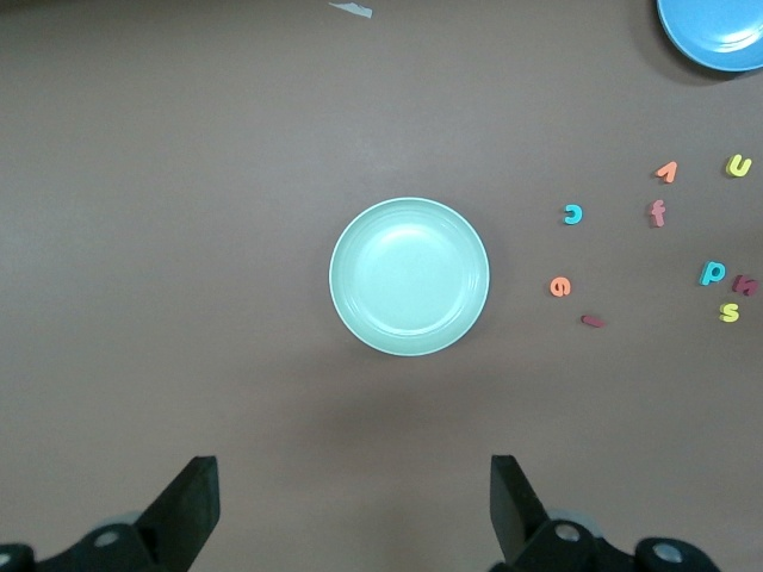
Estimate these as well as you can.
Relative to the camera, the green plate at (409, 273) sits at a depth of 59.1 cm.
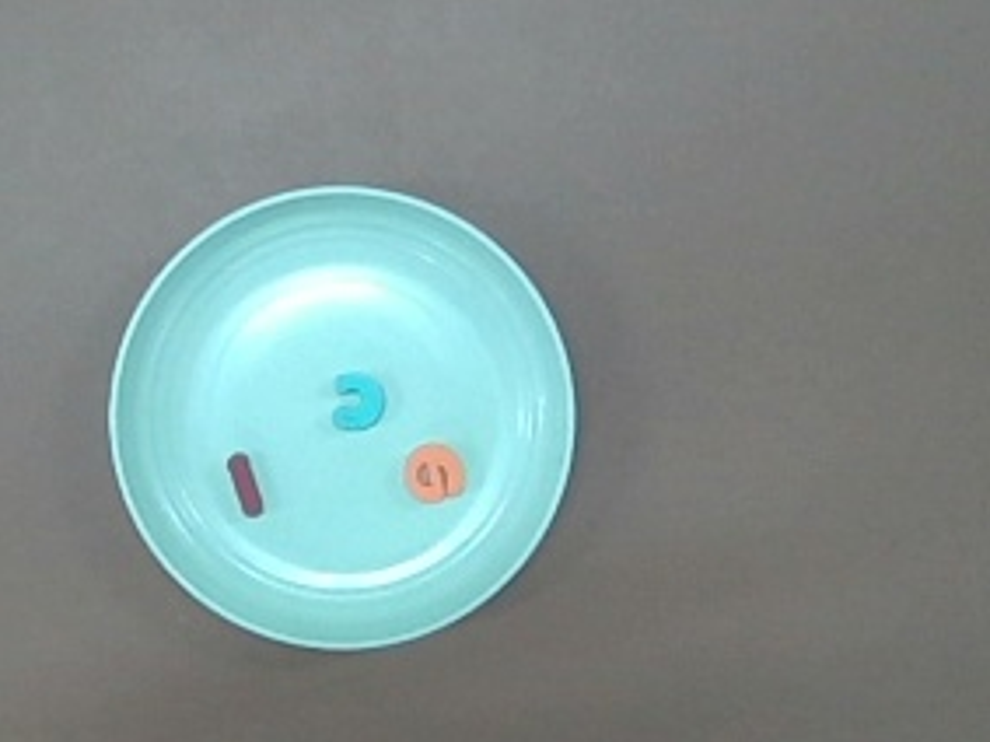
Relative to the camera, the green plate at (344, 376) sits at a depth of 59.2 cm.
